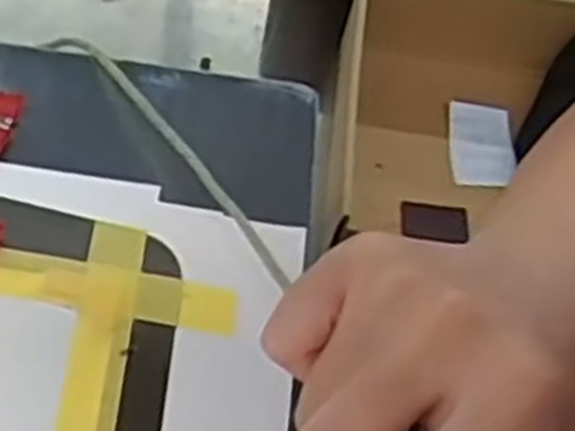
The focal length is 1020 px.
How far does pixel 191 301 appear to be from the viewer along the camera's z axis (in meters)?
0.45

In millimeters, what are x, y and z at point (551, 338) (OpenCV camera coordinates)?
(60, 29, 253)

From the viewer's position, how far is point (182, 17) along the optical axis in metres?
0.93

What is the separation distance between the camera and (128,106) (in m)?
0.50

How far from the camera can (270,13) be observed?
3.178ft

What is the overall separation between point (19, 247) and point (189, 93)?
0.12m

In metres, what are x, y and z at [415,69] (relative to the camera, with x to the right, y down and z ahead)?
(0.110, -0.131, 0.965)

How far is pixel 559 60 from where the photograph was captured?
89.6 cm

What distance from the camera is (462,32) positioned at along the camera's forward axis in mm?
937

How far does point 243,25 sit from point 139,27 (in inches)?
3.73

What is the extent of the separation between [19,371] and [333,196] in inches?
14.94

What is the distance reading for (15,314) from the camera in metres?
0.42

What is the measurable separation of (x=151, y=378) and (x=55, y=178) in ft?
0.38

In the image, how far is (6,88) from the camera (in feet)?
1.65

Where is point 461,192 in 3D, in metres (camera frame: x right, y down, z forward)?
(0.135, -0.018, 0.867)

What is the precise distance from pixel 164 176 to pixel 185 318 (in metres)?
0.08

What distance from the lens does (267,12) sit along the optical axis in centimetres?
96.6

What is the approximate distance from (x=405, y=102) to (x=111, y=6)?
0.29 m
